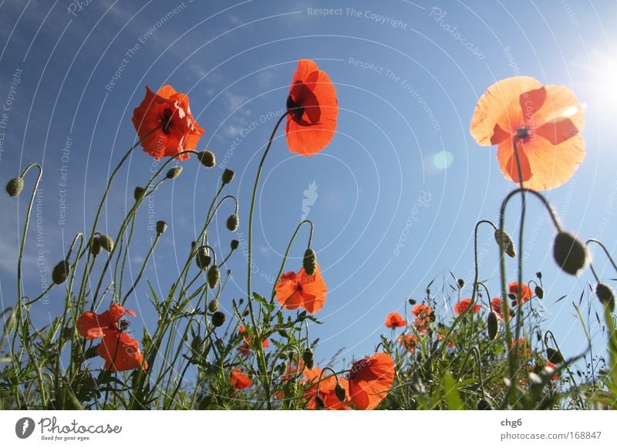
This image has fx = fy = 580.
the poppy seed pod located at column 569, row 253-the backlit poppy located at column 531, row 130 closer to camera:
poppy seed pod
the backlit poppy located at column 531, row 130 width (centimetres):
6.8
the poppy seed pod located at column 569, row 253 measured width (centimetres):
1.4
